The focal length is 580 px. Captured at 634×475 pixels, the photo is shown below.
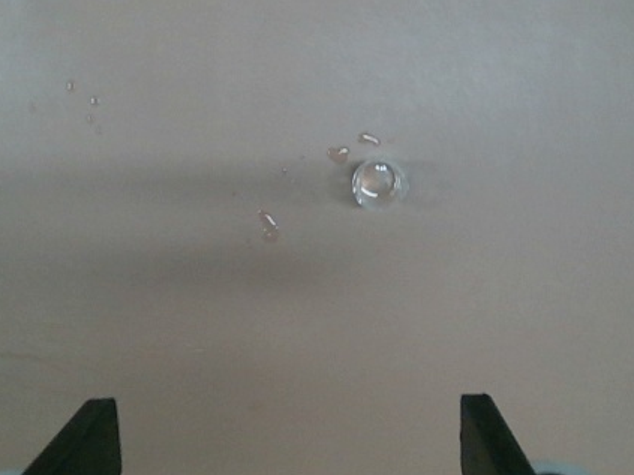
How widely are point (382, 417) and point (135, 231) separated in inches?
13.54

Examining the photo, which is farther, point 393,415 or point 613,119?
point 393,415

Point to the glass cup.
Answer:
(378, 185)

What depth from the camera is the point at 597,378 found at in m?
0.640

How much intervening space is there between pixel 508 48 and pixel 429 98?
0.094 m

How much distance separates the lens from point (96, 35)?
594mm

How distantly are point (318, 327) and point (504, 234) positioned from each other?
0.224 metres

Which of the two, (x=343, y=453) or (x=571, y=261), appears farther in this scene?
(x=343, y=453)

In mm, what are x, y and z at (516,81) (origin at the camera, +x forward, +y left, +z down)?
(576, -204, -159)

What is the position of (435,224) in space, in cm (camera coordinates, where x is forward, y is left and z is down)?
(61.4, -12.6, -1.5)

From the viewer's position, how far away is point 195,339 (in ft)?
2.166

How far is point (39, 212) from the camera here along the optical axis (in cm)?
64.1

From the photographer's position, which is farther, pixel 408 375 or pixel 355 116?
pixel 408 375

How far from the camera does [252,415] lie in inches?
26.64

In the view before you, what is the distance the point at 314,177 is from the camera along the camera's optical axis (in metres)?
0.612

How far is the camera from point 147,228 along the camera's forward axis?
63.6cm

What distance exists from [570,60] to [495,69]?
0.249ft

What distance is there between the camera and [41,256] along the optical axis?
0.652 metres
